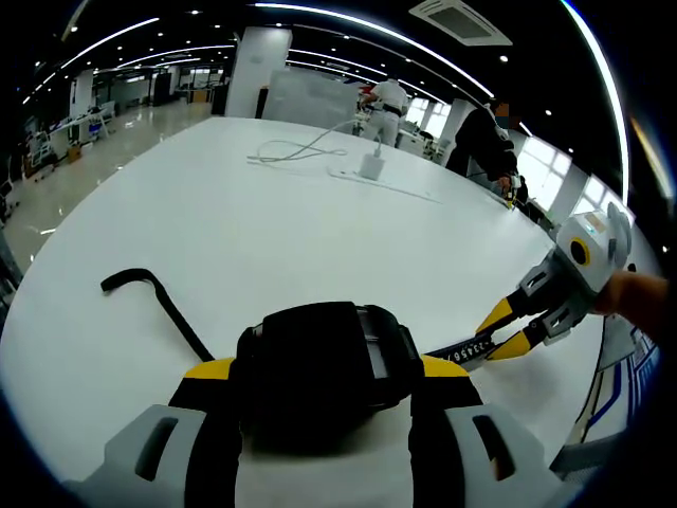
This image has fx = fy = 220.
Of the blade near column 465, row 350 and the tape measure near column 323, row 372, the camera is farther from the blade.
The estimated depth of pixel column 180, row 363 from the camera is 11.4 centimetres.
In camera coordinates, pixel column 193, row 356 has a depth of 12.1 centimetres.
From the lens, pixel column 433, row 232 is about 36.3 centimetres away.
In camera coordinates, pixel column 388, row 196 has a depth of 42.8 centimetres.
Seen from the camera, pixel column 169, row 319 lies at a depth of 13.4 centimetres.
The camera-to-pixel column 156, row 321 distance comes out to 12.7 centimetres.
